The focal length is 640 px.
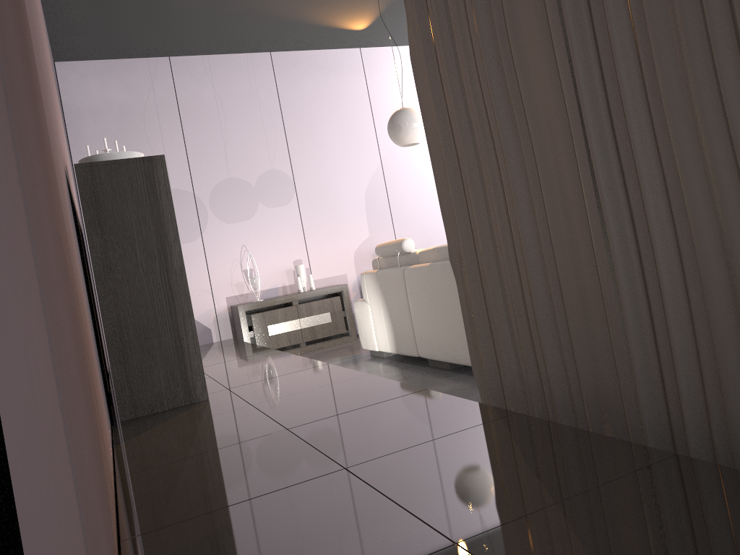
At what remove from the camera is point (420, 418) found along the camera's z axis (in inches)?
71.9

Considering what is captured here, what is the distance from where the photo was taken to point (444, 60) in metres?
2.01

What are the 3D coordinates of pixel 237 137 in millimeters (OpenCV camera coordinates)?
(-1305, -1065, 6299)

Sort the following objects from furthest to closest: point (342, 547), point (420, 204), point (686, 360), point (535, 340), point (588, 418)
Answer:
point (420, 204)
point (535, 340)
point (588, 418)
point (686, 360)
point (342, 547)

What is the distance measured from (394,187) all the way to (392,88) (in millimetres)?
1096

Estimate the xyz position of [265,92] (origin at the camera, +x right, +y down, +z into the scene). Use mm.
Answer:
(-1052, -1549, 6449)

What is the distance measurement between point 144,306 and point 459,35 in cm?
169

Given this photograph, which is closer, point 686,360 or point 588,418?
point 686,360

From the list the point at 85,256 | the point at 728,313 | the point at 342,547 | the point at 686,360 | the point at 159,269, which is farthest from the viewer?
the point at 85,256

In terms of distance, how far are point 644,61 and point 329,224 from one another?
17.5 feet

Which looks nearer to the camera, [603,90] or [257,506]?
[257,506]

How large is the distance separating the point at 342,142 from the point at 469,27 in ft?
16.1

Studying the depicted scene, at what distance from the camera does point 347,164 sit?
6727 mm

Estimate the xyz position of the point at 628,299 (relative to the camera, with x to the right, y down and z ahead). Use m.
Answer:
(0.59, 0.12, 1.47)

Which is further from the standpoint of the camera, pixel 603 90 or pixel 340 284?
pixel 340 284

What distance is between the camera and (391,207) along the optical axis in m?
6.88

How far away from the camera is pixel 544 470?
127 centimetres

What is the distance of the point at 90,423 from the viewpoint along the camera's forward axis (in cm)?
113

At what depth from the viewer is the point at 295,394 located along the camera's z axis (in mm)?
2497

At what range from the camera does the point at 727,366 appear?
1.27 metres

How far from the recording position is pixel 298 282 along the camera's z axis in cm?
613

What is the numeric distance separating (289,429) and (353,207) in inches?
190

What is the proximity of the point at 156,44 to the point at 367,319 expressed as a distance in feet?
10.4
